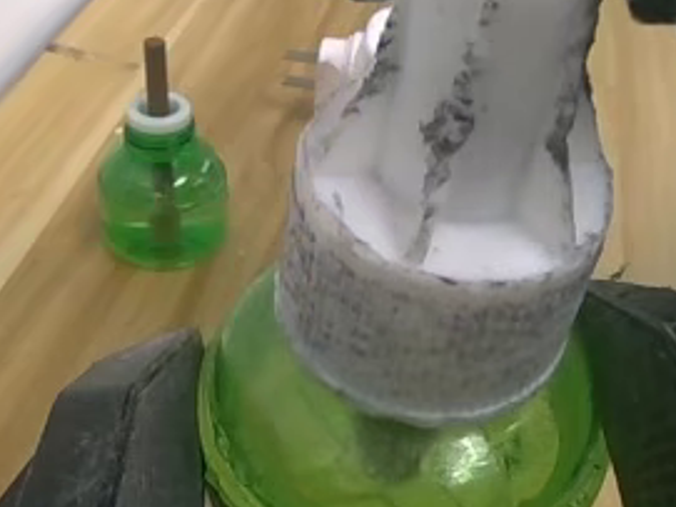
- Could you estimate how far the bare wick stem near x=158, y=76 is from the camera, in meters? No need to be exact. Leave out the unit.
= 0.29
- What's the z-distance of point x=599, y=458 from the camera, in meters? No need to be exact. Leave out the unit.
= 0.09
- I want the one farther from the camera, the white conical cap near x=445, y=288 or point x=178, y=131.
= point x=178, y=131
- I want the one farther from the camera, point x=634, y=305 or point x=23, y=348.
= point x=23, y=348
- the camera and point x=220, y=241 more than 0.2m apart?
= Yes.
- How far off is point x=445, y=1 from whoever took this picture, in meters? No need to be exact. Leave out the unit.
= 0.06
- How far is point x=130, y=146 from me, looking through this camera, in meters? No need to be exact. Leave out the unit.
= 0.30
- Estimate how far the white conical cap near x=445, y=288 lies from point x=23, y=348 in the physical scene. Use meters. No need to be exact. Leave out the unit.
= 0.24
